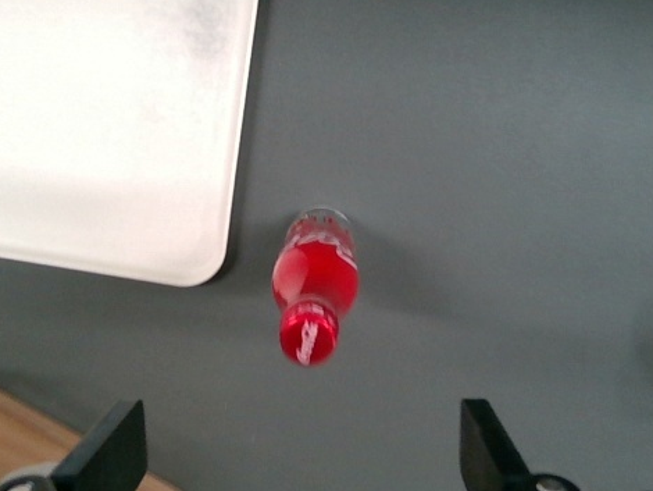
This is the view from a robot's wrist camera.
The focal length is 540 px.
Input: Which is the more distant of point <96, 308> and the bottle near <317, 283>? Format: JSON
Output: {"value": "point <96, 308>"}
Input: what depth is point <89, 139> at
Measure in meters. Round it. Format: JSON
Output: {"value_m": 0.40}
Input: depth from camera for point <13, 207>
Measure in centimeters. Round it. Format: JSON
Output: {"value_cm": 42}
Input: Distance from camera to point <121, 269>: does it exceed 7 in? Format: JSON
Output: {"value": true}
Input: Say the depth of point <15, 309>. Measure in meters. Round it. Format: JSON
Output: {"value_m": 0.44}
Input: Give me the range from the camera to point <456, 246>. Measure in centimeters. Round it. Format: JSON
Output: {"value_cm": 43}
